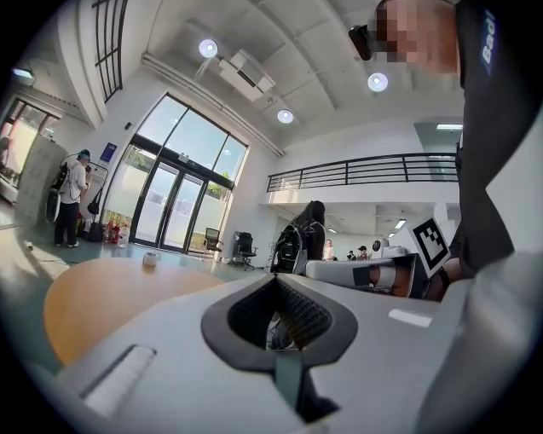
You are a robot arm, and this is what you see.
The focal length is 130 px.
Operator: Which is closer to where the photo was taken from, point <316, 101> or point <365, 171>?
Robot: point <365, 171>
Operator: What is the depth value of point <253, 198>?
Robot: 15.3 ft
Operator: Which is farther out, point <283, 166> or point <163, 192>?
Robot: point <283, 166>
Operator: How far does point <253, 198> sit from point <161, 207>?
Robot: 9.7 ft
Operator: Depth estimate for point <285, 158>, please.
Robot: 15.7 ft
Operator: Give the depth of point <161, 207> relative to the camera.
Robot: 9.3 ft
